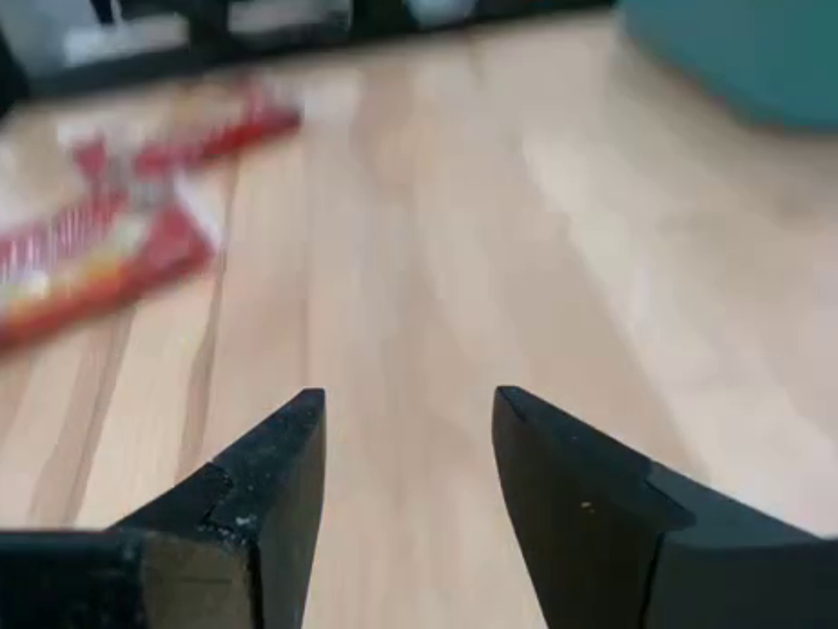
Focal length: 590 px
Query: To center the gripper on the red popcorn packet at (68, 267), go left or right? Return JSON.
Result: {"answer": "left"}
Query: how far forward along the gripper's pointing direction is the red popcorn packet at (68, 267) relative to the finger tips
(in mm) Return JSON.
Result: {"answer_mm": 221}
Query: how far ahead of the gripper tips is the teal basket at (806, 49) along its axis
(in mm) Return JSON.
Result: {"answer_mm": 250}
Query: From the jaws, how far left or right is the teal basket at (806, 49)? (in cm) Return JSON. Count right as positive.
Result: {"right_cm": 23.7}
